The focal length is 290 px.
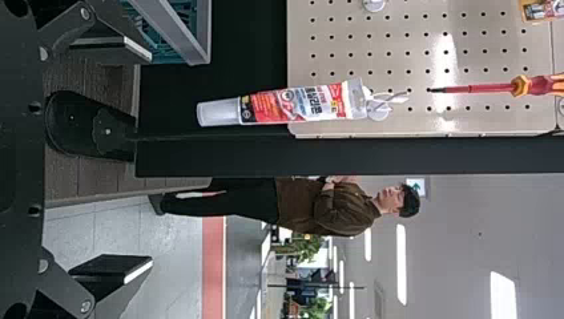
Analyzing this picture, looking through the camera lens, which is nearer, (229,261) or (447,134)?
(447,134)

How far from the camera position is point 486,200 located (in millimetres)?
2909

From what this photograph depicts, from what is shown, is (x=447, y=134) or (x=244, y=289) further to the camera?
(x=244, y=289)

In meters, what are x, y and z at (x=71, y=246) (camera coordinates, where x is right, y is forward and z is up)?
(-1.006, 1.338, -0.414)

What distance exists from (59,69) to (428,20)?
518 mm

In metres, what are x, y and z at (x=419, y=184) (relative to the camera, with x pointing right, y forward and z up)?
(1.407, 3.043, -0.275)

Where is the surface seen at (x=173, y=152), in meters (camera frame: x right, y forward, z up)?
(-0.191, 0.488, 0.010)

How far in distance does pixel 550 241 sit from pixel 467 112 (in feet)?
11.274

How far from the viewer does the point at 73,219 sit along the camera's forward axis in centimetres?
135.2

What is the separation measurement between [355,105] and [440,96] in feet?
0.720

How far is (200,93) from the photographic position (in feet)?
1.563

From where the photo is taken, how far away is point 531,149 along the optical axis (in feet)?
1.485

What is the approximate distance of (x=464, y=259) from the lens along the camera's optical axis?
291.7 cm

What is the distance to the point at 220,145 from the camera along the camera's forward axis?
0.482 metres

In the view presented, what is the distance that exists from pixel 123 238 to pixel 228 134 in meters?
1.624

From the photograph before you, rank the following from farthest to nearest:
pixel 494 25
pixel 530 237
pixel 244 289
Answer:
pixel 244 289
pixel 530 237
pixel 494 25

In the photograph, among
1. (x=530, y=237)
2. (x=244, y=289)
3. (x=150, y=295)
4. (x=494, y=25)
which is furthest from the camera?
(x=244, y=289)

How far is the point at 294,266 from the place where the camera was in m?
4.231

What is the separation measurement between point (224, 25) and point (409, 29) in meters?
0.297

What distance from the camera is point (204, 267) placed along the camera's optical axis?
9.967 ft

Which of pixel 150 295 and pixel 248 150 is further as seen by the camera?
pixel 150 295

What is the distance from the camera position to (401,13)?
1.457ft

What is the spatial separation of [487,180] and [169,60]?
10.997 feet
